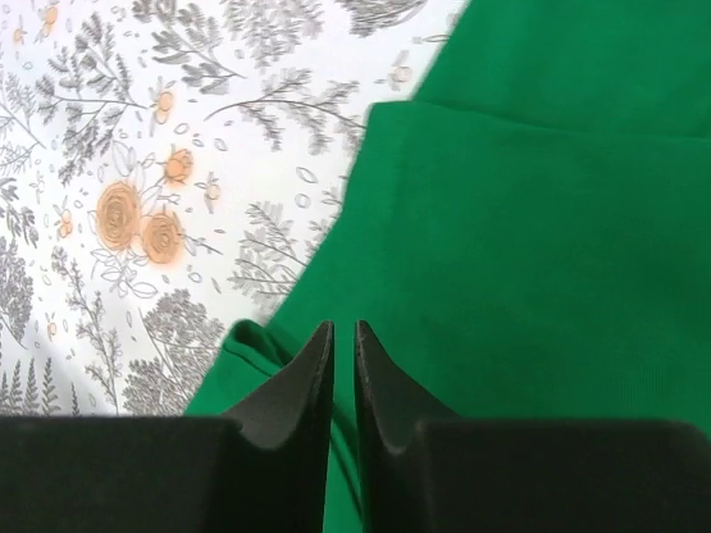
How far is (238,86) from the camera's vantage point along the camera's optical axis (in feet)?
0.796

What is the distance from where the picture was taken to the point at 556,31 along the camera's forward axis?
167mm

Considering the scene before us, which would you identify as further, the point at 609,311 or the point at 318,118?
the point at 318,118

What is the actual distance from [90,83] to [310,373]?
28.6 cm

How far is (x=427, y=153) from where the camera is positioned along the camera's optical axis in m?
0.190

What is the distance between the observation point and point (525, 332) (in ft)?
0.559

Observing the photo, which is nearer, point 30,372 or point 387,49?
point 387,49

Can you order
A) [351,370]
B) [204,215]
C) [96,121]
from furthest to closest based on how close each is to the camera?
[96,121] > [204,215] > [351,370]

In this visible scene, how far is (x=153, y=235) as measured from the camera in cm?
27.0

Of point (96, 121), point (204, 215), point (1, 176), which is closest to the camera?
point (204, 215)

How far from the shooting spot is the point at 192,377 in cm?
25.2

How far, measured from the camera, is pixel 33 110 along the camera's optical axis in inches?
13.18

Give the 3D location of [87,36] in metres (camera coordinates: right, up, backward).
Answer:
(-0.166, 0.142, -0.306)

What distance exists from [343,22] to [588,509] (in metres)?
0.220

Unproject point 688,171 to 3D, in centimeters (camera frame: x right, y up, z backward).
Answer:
(9.8, 2.8, -14.9)

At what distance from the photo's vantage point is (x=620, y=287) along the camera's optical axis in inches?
6.16

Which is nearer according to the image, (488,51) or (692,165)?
(692,165)

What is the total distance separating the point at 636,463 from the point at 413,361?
16.0 cm

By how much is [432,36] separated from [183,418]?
0.193 meters

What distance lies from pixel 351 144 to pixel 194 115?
98 mm

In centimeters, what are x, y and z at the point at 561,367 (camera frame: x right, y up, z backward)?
(6.7, -3.3, -16.5)

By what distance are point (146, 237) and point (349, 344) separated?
0.190 m

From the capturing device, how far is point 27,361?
0.329 m
